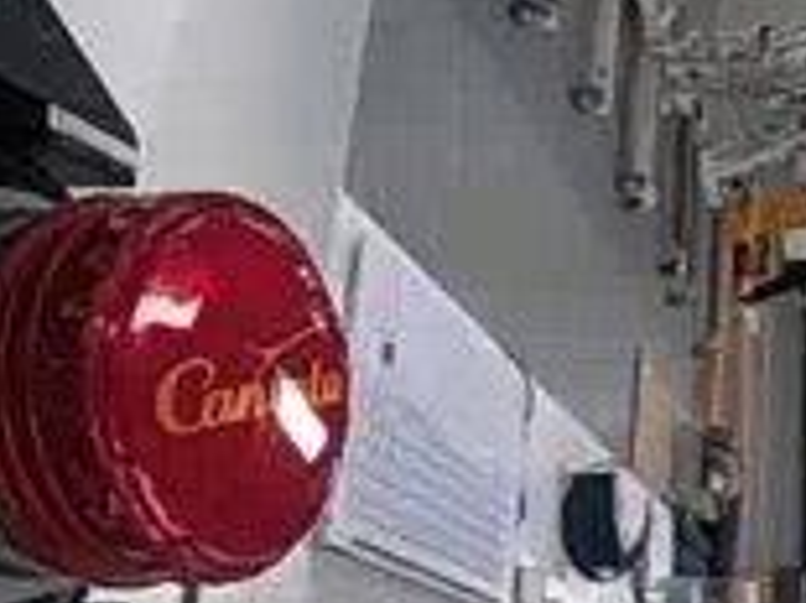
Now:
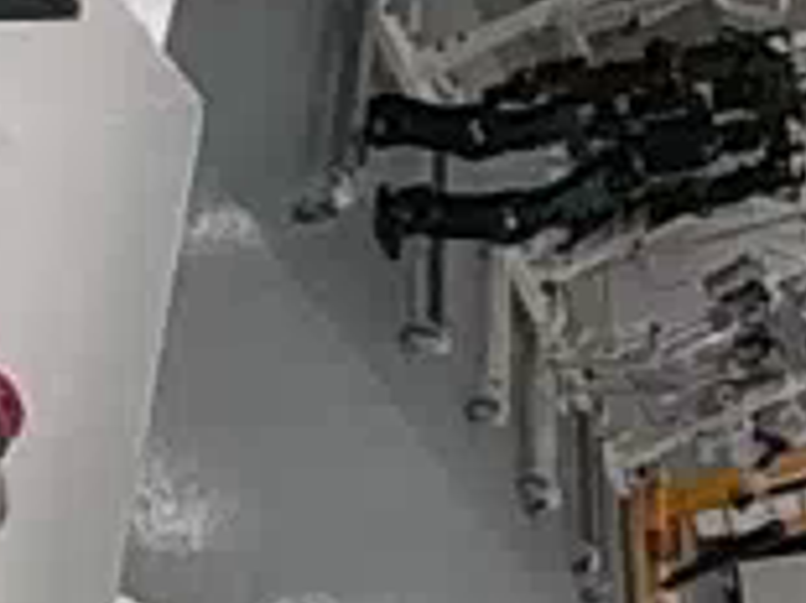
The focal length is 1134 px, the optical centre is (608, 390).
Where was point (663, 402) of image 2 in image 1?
[766, 107]
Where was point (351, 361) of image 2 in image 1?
[463, 30]
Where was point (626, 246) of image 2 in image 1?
out of view
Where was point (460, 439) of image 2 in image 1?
[564, 122]
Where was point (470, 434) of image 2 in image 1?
[574, 119]
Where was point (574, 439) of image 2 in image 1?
[673, 141]
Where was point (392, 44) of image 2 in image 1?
out of view
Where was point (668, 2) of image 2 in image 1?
out of view
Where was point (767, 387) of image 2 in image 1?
out of view
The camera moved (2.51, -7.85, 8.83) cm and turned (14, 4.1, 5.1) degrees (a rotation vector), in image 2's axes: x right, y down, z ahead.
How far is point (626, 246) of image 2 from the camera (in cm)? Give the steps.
In image 1: out of view, so can't triangulate
Estimated depth ~ 436.0 cm
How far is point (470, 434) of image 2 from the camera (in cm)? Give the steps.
In image 1: (574, 119)
Lens distortion: small
Corrected for the turn = (574, 119) rotated by (-14, -4.1, -5.1) degrees = (483, 408)
Shift in y = 408 - 434 = -26 px
Pixels from centre = 408 - 390 = 18 px
Depth = (focal length * move down - pixels from centre * move ahead) / shift = (1134 * (-7.85) - 18 * 8.83) / (-26) = (-8901.9 - 158.94) / (-26) = -9060.84 / (-26) = 348.5 cm
